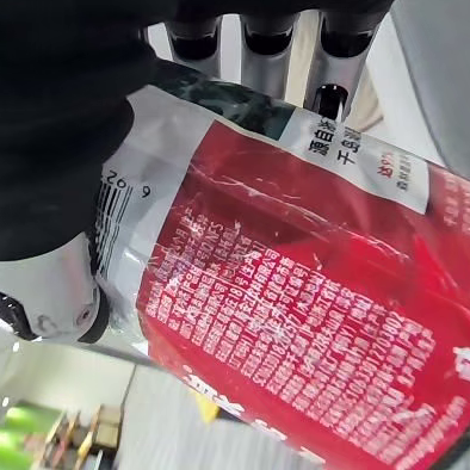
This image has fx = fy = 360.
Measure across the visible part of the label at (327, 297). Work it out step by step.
Physical size ≈ 7.3 cm
Edges: (256, 425), (408, 155)
Size in the image = sqrt((408 - 256)^2 + (425 - 155)^2) = 310 px
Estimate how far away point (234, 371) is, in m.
0.078
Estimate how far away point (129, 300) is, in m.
0.084
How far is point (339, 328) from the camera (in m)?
0.071
